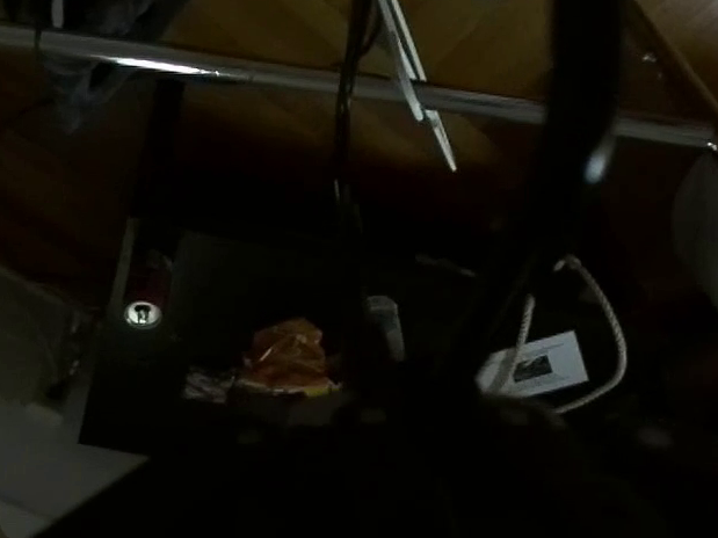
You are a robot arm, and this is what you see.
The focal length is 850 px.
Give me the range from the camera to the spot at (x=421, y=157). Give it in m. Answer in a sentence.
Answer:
Seen from the camera, the spot at (x=421, y=157) lies at a depth of 1.71 meters.
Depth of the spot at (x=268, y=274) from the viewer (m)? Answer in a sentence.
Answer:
The z-distance from the camera to the spot at (x=268, y=274) is 1.31 meters.
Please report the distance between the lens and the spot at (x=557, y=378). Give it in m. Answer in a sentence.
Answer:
The camera depth at the spot at (x=557, y=378) is 1.50 meters.
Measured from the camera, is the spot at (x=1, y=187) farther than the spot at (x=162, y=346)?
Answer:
Yes.
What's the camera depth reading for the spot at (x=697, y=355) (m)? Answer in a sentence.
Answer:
The spot at (x=697, y=355) is at a depth of 1.95 meters.
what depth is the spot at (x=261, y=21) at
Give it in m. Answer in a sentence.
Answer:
Along the camera's viewing axis, the spot at (x=261, y=21) is 1.50 meters out.
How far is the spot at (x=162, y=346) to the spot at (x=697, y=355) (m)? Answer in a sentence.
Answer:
The vector from the spot at (x=162, y=346) to the spot at (x=697, y=355) has a length of 1.19 meters.
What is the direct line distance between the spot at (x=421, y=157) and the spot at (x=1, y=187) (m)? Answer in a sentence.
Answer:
As the crow flies, the spot at (x=421, y=157) to the spot at (x=1, y=187) is 0.85 meters.
